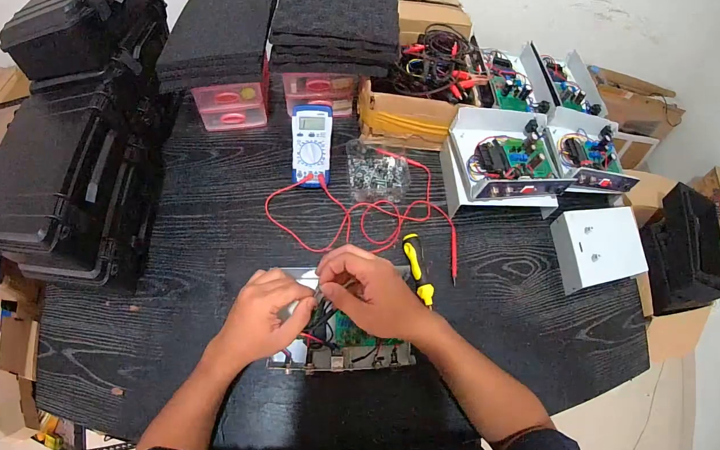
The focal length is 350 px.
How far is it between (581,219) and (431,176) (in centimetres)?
30.6

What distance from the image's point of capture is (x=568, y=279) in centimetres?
55.3

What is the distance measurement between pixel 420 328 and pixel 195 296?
35.4 cm

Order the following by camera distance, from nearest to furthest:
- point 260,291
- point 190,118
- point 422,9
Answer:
1. point 260,291
2. point 190,118
3. point 422,9

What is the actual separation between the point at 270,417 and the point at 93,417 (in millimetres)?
323

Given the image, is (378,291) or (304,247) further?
(304,247)

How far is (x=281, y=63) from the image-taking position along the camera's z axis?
51.4 cm

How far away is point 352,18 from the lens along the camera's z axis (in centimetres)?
47.9

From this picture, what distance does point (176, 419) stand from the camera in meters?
0.346

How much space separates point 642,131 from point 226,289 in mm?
1958

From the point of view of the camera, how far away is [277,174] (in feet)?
2.035

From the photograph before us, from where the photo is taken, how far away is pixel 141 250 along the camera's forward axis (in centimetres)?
51.4

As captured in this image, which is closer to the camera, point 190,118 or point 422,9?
point 190,118

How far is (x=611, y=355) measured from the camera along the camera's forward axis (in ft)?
1.692

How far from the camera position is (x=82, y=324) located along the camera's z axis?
45.7 cm

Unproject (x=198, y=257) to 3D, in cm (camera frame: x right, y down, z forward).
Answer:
(-26.8, 5.9, 54.2)

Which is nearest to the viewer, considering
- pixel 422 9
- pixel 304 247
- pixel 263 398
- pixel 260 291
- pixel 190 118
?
pixel 260 291

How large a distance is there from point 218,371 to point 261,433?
0.164 meters

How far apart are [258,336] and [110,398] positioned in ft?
1.100

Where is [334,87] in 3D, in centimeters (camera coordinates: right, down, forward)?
(-4.4, -25.4, 61.4)

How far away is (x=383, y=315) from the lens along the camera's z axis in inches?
15.16

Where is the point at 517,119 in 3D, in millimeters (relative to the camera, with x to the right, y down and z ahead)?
(309, -196, 611)
